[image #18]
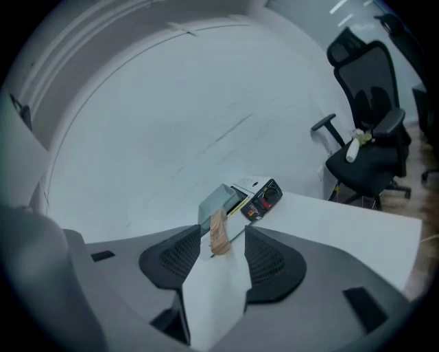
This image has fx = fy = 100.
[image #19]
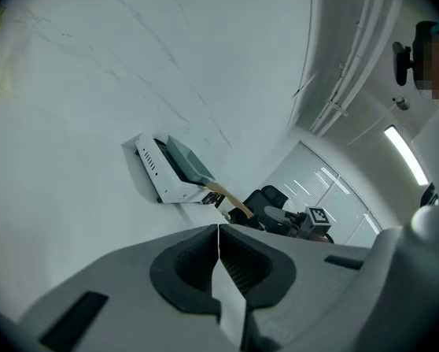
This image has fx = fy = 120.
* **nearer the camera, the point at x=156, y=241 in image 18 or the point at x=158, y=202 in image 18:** point at x=156, y=241 in image 18
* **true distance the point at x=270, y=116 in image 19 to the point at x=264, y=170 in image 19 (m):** 1.463
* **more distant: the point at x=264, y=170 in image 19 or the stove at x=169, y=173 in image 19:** point at x=264, y=170 in image 19
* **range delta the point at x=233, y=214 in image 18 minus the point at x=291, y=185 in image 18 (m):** -0.344
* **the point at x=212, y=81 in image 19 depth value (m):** 0.393
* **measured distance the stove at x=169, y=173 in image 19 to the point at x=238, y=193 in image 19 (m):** 2.238
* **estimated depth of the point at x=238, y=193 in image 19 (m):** 2.443
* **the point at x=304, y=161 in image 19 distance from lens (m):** 2.127
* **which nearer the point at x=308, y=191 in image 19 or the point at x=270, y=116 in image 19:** point at x=270, y=116 in image 19
